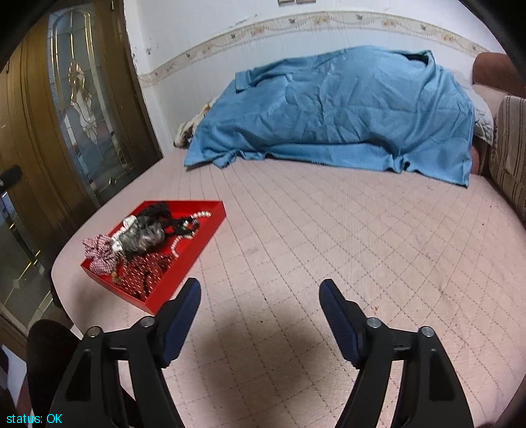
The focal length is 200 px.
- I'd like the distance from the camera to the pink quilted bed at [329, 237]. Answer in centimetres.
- roughly 30.2 cm
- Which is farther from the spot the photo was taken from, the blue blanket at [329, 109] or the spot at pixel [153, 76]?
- the spot at pixel [153, 76]
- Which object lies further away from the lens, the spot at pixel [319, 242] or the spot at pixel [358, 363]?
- the spot at pixel [319, 242]
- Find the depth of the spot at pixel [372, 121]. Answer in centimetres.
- roughly 42.7 cm
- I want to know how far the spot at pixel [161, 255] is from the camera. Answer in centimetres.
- roughly 28.4 cm
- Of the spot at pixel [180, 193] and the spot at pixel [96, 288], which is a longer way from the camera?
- the spot at pixel [180, 193]
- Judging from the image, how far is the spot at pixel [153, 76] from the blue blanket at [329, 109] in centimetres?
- roughly 121.2 cm
